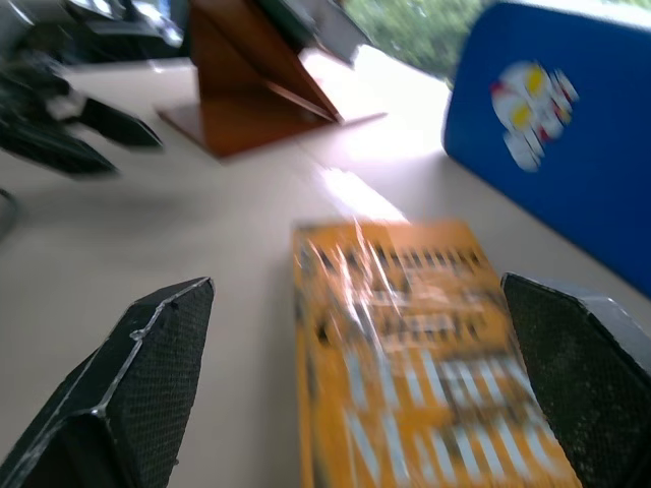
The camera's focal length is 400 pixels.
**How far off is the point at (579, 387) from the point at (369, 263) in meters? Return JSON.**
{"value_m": 0.22}

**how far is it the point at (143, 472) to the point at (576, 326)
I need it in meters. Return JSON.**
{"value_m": 0.08}

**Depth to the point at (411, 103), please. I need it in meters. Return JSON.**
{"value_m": 0.61}

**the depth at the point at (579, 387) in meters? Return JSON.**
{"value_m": 0.07}

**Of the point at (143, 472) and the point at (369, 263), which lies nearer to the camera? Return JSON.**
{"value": "point at (143, 472)"}

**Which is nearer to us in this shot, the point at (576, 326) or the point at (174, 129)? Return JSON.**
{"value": "point at (576, 326)"}

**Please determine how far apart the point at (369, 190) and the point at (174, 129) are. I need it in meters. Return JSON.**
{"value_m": 0.25}

